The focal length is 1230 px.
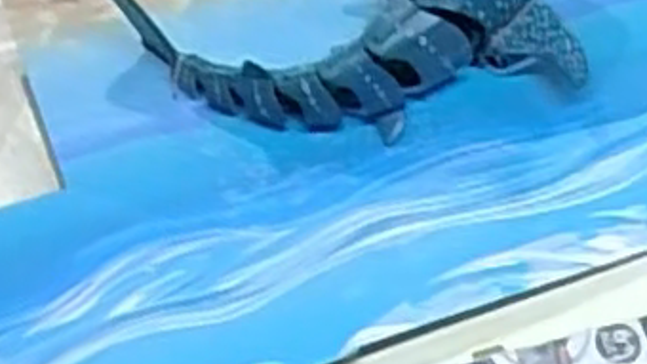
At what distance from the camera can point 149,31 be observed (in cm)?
61.8

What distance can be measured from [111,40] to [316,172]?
131 mm

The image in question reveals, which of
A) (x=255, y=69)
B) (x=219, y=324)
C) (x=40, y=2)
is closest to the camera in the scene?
(x=219, y=324)

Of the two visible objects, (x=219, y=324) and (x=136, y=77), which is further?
(x=136, y=77)

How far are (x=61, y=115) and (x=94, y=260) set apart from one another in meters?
0.094

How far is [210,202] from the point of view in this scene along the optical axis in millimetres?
571

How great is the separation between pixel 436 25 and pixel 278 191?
0.112 metres

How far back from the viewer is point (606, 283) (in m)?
0.543

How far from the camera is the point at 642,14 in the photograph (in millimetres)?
671

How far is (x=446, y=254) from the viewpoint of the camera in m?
0.546

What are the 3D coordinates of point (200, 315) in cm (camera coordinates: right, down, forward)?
(-5.2, 5.6, 52.7)

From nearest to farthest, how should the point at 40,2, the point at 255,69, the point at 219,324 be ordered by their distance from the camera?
the point at 219,324
the point at 255,69
the point at 40,2

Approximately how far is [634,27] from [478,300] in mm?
213

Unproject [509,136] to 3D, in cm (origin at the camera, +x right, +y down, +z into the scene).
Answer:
(9.1, -2.2, 59.9)

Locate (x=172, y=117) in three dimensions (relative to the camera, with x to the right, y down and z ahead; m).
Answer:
(-0.073, -0.031, 0.605)

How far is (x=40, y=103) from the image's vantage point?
62.2 centimetres

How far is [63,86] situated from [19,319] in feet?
0.453

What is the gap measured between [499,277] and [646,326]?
0.222 feet

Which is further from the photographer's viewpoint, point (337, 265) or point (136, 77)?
point (136, 77)

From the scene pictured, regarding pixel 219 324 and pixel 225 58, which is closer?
pixel 219 324

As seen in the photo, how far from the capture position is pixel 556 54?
0.615 metres

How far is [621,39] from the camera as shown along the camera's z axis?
0.653 m

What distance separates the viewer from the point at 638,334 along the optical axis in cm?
52.7
